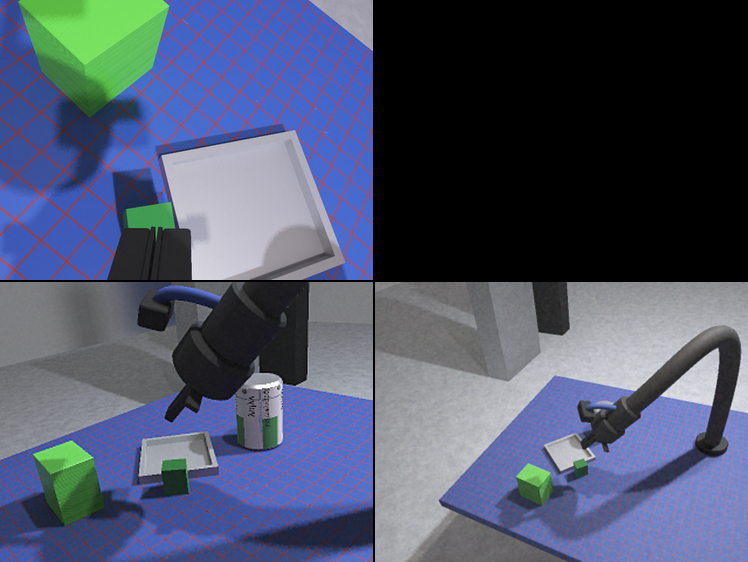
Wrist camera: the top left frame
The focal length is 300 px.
<question>What's the z-distance of point x=298, y=37 from the camera?</question>
<answer>Estimated at 13.1 inches.</answer>
<question>Based on this photo, what's the distance between the tray @ x=250, y=210 and the block @ x=94, y=44?</question>
<answer>It's about 6.7 inches.</answer>
<question>In terms of distance to the camera, which is greater: point x=115, y=191 or the block @ x=94, y=44?</question>
<answer>Farther: point x=115, y=191</answer>
<question>How do the tray @ x=250, y=210 and point x=275, y=57 compare, which is closer to the camera?</question>
<answer>The tray @ x=250, y=210 sits closer.</answer>
<question>i need the depth for point x=267, y=152</question>
<answer>Roughly 10.6 inches.</answer>
<question>Report the point-to-point distance between point x=267, y=152 and point x=275, y=57.</question>
<answer>4.3 inches or so.</answer>
